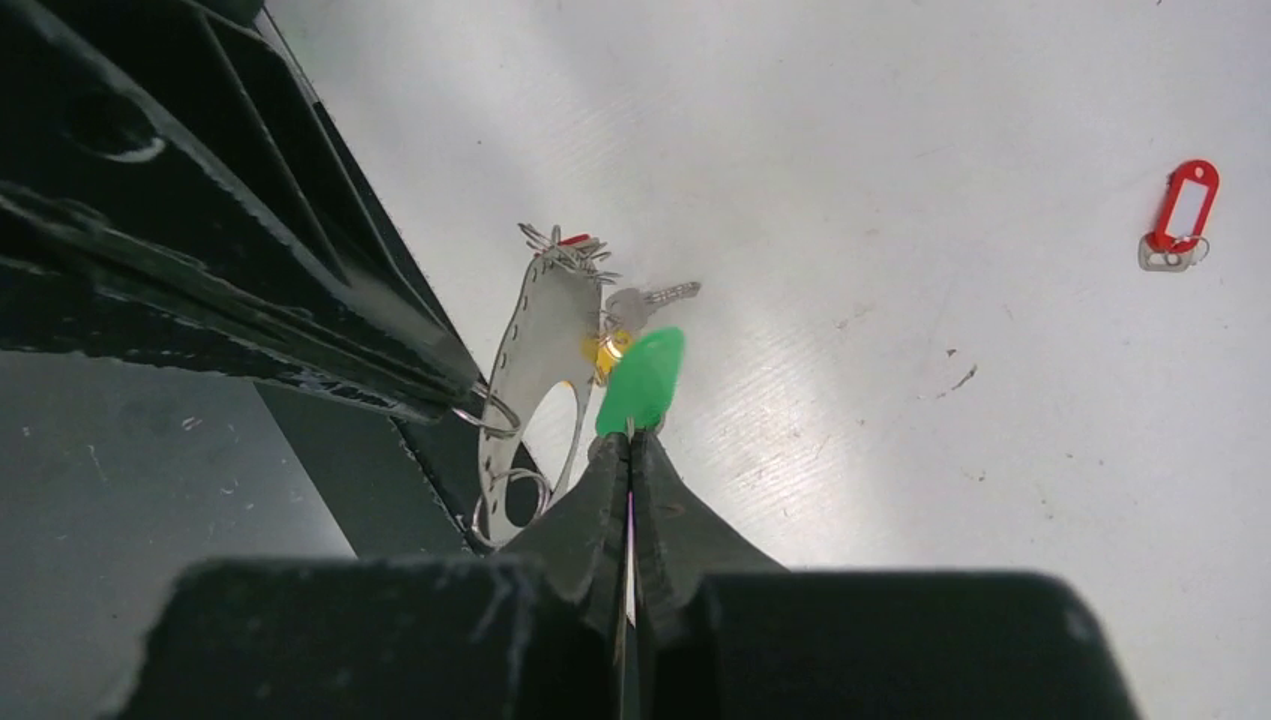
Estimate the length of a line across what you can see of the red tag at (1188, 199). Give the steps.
True size: about 4.8 cm
Opposite edges: (1167, 253), (1204, 161)
Apparent size = sqrt((1204 - 1167)^2 + (253 - 161)^2) = 99 px
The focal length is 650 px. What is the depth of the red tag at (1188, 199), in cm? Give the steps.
Distance from the camera = focal length * true size / apparent size = 650 * 4.8 / 99 = 31.5 cm
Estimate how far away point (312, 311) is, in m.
0.104
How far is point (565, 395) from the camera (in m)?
0.370
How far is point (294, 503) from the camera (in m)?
0.392
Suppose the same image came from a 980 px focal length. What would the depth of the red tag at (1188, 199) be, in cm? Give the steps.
Distance from the camera = focal length * true size / apparent size = 980 * 4.8 / 99 = 47.5 cm
